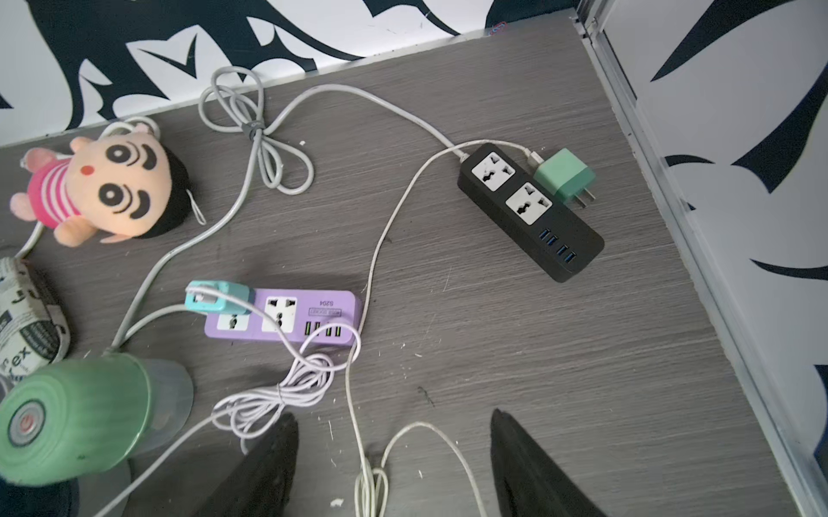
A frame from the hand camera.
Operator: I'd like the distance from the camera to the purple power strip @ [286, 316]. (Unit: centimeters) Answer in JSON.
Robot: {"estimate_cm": 29.3}
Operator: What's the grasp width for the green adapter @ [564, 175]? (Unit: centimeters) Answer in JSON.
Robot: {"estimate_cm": 4.6}
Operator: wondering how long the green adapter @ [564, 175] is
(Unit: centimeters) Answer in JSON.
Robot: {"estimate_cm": 6.8}
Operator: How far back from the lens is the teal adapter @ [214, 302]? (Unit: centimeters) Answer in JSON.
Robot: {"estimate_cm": 26.0}
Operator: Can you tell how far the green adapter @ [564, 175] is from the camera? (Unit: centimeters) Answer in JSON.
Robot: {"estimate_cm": 31.2}
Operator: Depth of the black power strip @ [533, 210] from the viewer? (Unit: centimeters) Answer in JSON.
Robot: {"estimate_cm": 29.8}
